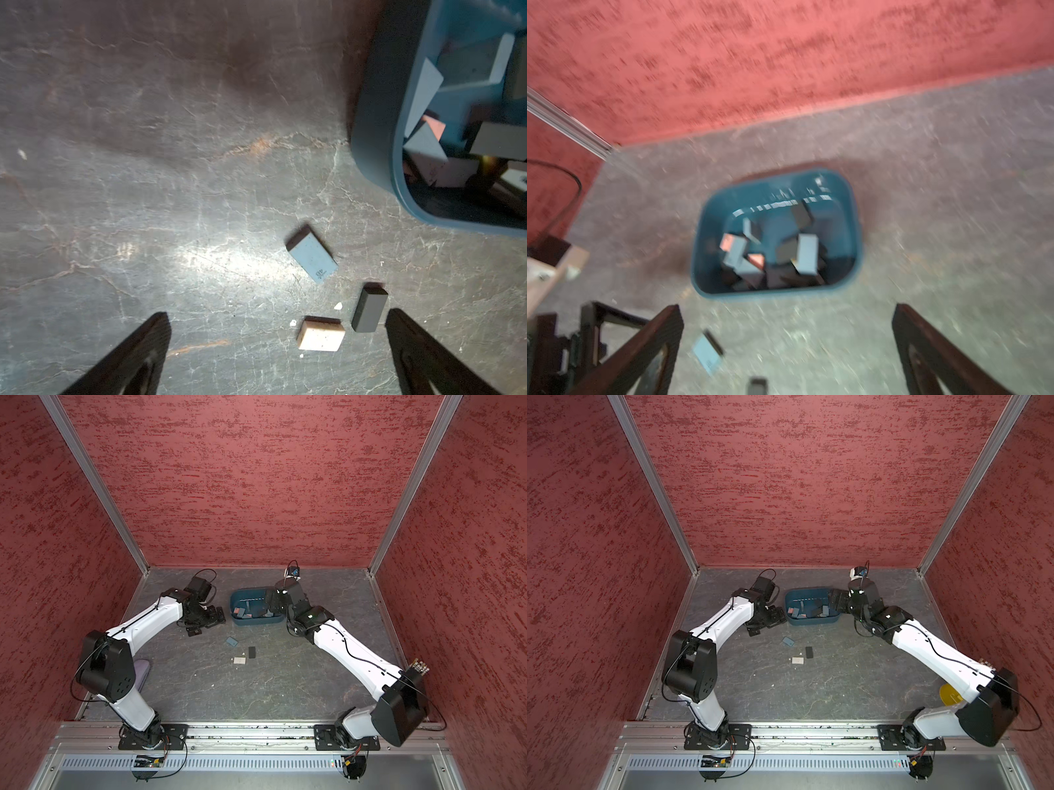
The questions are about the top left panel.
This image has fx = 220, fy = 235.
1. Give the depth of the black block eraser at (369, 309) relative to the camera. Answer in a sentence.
It's about 217 mm away.
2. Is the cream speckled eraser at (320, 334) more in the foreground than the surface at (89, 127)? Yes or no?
No
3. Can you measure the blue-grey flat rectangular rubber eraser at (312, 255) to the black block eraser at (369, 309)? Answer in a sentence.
They're about 93 mm apart.
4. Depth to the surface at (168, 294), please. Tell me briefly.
Roughly 184 mm from the viewpoint.
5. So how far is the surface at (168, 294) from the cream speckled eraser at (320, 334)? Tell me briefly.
roughly 145 mm
